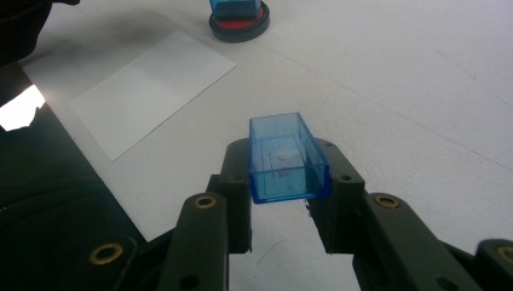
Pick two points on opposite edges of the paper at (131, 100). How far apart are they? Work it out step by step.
Physical size: about 14.5 cm
Edge pixels: (91, 132), (203, 46)
Apparent size = sqrt((203 - 91)^2 + (132 - 46)^2) = 141 px
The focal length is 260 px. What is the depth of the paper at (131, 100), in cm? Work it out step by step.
Depth = focal length * physical size / apparent size = 260 * 14.5 / 141 = 26.7 cm
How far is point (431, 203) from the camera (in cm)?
16.9
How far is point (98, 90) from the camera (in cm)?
27.7
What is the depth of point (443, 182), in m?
0.175
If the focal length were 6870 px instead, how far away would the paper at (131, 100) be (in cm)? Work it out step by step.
Depth = focal length * physical size / apparent size = 6870 * 14.5 / 141 = 706.5 cm
